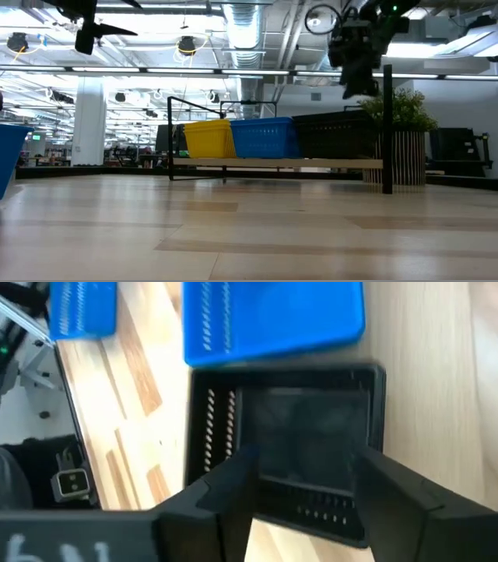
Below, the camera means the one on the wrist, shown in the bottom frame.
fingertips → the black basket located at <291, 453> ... 153 millimeters
